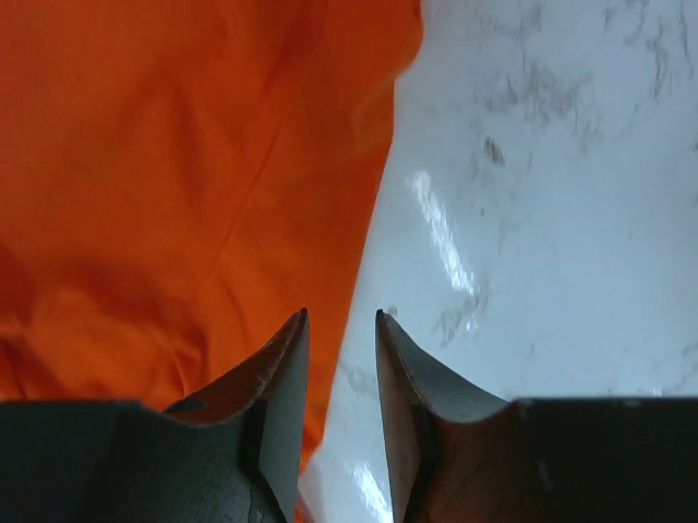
estimated depth of the surface at (x=490, y=305) (centimeters) ... 19
lens-to-surface at (x=127, y=43) distance (centimeters) ... 15
less depth (the surface at (x=645, y=279) vs the surface at (x=589, y=507)) ... surface at (x=589, y=507)
the surface at (x=34, y=169) depth (centimeters) ... 16
the surface at (x=360, y=136) depth (from camera) (centimeters) ... 16
